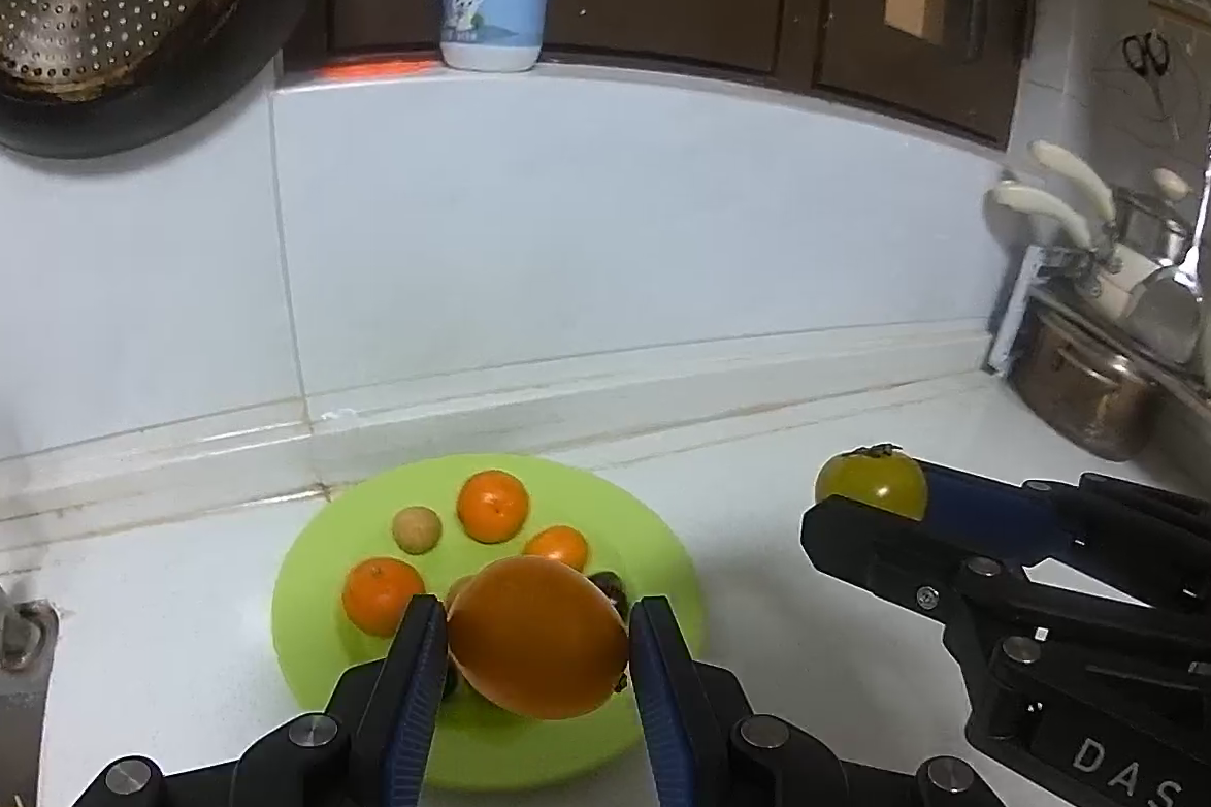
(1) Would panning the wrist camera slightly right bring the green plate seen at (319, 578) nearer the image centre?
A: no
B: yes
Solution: A
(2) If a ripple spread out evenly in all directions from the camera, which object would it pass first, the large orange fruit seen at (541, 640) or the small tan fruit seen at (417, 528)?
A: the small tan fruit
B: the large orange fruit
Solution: B
